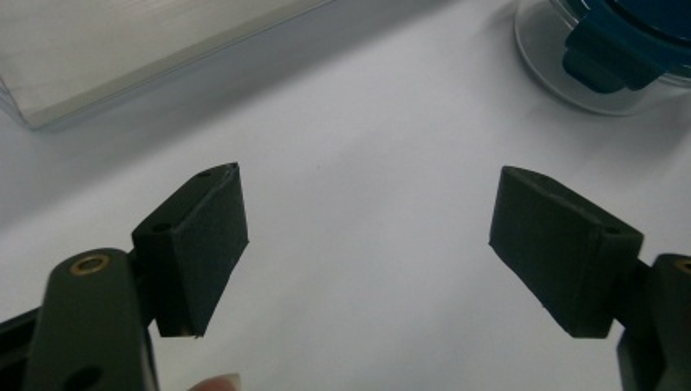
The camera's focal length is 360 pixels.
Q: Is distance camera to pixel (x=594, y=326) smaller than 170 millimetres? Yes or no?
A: yes
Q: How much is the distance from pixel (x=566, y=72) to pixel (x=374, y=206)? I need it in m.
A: 0.188 metres
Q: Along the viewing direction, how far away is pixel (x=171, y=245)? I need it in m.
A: 0.070 metres
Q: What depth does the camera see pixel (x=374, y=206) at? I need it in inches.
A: 8.2 inches
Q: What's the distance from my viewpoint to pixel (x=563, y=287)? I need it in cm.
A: 8.3 centimetres
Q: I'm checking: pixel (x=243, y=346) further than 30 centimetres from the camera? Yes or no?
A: no
